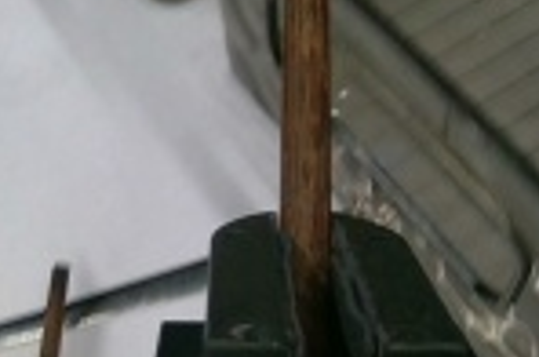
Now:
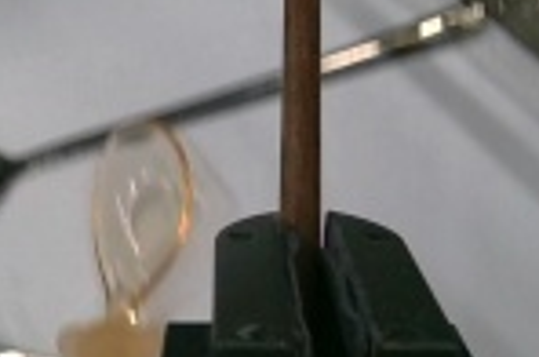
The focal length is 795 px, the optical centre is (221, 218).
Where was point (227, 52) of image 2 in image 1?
[98, 245]
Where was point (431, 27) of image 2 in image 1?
hidden
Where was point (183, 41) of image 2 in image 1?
[53, 234]
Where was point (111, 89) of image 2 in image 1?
out of view
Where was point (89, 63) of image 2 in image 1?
out of view
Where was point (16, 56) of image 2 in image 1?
out of view
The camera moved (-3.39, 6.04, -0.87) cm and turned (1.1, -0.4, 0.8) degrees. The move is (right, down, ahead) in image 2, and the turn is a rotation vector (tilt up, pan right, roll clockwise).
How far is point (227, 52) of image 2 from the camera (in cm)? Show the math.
Same point in image 1: (98, 245)
Lens distortion: small
Corrected for the turn = (98, 245) rotated by (-1.1, 0.4, -0.8) degrees = (104, 262)
Shift in y = 262 − 52 = 210 px
Pixels from centre = 262 − 218 = 44 px
Depth = (focal length × move down − pixels from centre × move ahead) ÷ shift = (795 × 6.04 − 44 × (-0.87)) ÷ 210 = (4801.8 − (-38.28)) ÷ 210 = 4840.08 ÷ 210 = 23.0 cm
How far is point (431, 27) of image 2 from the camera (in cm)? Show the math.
Same point in image 1: hidden, so can't triangulate
Estimated depth ≈ 21.7 cm
